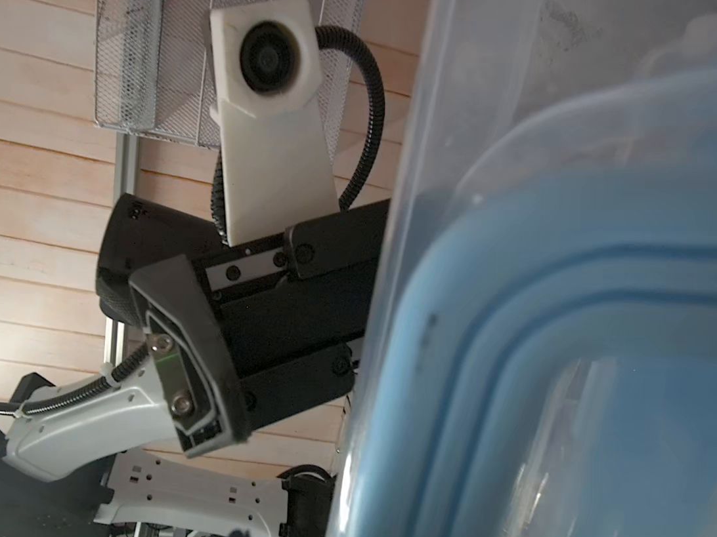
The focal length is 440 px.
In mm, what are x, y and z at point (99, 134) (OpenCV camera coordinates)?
(-395, -189, 651)

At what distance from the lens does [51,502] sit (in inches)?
13.84

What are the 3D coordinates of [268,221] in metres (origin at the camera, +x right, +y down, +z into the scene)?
(-0.039, -0.018, 0.183)

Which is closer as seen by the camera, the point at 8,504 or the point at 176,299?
the point at 176,299

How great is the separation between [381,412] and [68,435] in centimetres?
36.4

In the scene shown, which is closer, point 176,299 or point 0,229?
point 176,299

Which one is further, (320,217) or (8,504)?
(8,504)

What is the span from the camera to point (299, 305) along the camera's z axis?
17.6cm

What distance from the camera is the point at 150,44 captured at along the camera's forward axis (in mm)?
578

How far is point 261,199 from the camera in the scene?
0.585 feet

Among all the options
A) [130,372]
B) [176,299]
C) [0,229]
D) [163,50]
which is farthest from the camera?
[0,229]

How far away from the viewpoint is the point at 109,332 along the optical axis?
70.0 cm

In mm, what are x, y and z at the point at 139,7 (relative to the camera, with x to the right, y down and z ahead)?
(-281, -309, 561)

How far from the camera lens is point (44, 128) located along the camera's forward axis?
2.086 feet

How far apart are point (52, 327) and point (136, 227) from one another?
63.0cm

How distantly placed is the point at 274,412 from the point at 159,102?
584mm

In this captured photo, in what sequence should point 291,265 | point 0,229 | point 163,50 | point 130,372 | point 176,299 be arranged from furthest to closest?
point 0,229 > point 163,50 > point 130,372 > point 291,265 > point 176,299

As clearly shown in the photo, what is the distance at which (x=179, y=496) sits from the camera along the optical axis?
42.2 centimetres

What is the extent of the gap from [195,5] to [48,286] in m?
0.466

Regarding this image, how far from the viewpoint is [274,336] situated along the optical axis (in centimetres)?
17.3

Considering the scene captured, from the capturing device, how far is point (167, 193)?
0.685m

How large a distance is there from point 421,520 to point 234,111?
14.1 cm
